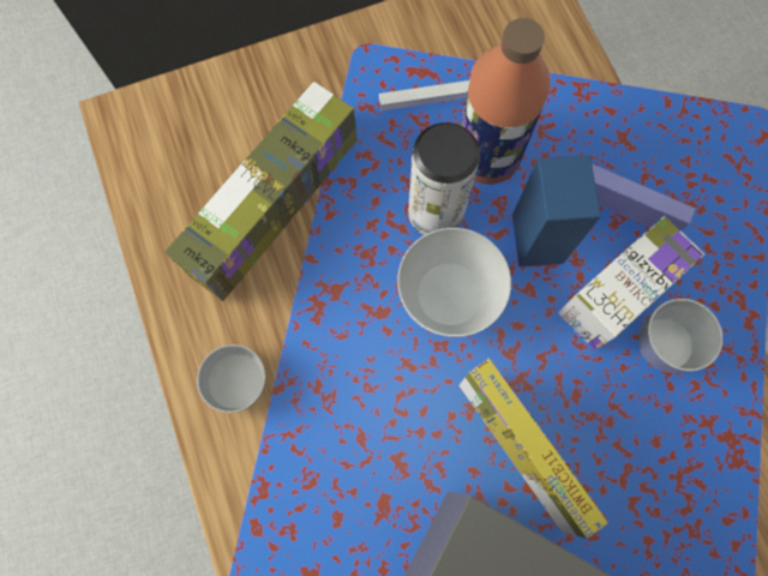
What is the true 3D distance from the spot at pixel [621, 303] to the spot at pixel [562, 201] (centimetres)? 10.7 cm
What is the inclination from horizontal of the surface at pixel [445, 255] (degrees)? 58 degrees
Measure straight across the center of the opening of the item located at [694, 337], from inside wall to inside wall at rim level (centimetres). 6.0 cm
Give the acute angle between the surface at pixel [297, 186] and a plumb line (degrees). 1 degree
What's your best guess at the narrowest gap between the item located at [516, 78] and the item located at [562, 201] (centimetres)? 3.5 cm
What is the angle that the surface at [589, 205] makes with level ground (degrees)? 0 degrees
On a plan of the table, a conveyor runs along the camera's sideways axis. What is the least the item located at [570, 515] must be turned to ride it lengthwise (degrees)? 56 degrees
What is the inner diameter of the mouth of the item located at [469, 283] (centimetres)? 9.6 cm
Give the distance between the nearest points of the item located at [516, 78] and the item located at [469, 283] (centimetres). 6.8 cm
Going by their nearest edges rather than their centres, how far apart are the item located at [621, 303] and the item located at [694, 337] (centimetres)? 0.7 cm
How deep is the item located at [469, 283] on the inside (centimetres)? 4.4 cm
